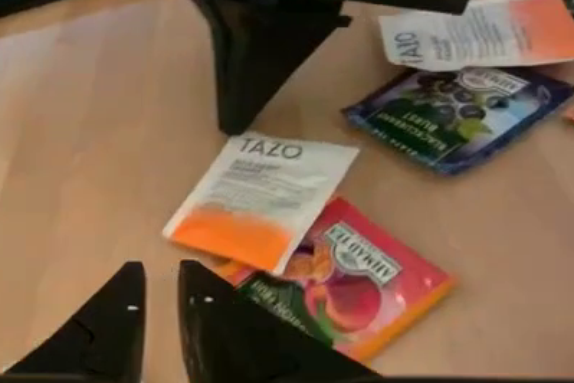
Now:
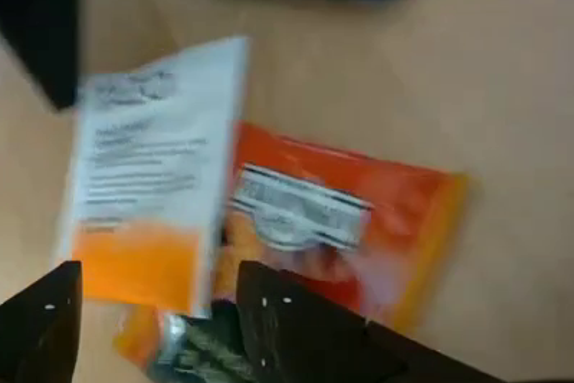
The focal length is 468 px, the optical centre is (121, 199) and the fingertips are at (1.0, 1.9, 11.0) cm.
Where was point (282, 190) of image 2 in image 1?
[356, 242]
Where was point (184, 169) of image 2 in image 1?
[293, 198]
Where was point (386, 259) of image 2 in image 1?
[398, 301]
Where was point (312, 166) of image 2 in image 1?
[377, 237]
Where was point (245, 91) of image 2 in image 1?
[346, 183]
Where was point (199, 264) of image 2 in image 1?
[286, 252]
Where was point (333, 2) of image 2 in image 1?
[411, 162]
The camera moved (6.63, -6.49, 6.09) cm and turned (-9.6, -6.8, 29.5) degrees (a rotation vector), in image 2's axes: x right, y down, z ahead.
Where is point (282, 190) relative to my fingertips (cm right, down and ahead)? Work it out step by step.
Match in image 1: (356, 242)
Lens distortion: small
With the camera's turn undone = (356, 242) rotated by (9.6, 6.8, -29.5) degrees = (403, 19)
Parallax in y = 19 - 190 = -171 px
Pixels from centre = 19 - 199 = -180 px
Depth = (focal length * move down - pixels from centre * move ahead) / parallax = (468 * (-6.49) - (-180) * 6.09) / (-171) = (-3037.32 - (-1096.2)) / (-171) = -1941.12 / (-171) = 11.4 cm
Right of the camera = (x - centre x) * depth / focal length = (282 - 121) * 11.4 / 468 = 3.9 cm
Down from the camera = (y - centre y) * depth / focal length = (190 - 199) * 11.4 / 468 = -0.2 cm
From the fingertips = (right, down, depth) - fingertips = (3.9, -0.2, 11.4) - (1.0, 1.9, 11.0) = (2.9, -2.1, 0.4) cm
Between the fingers? no
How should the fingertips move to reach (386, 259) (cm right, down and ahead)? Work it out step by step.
Match in image 1: (398, 301)
Lens distortion: small
With the camera's turn undone = (398, 301) rotated by (9.6, 6.8, -29.5) degrees = (474, 53)
Parallax in y = 53 - 259 = -206 px
Pixels from centre = 53 - 199 = -146 px
Depth = (focal length * move down - pixels from centre * move ahead) / parallax = (468 * (-6.49) - (-146) * 6.09) / (-206) = (-3037.32 - (-889.14)) / (-206) = -2148.18 / (-206) = 10.4 cm
Right of the camera = (x - centre x) * depth / focal length = (386 - 121) * 10.4 / 468 = 5.9 cm
Down from the camera = (y - centre y) * depth / focal length = (259 - 199) * 10.4 / 468 = 1.3 cm
From the fingertips = (right, down, depth) - fingertips = (5.9, 1.3, 10.4) - (1.0, 1.9, 11.0) = (4.9, -0.6, -0.6) cm
Between the fingers? maybe
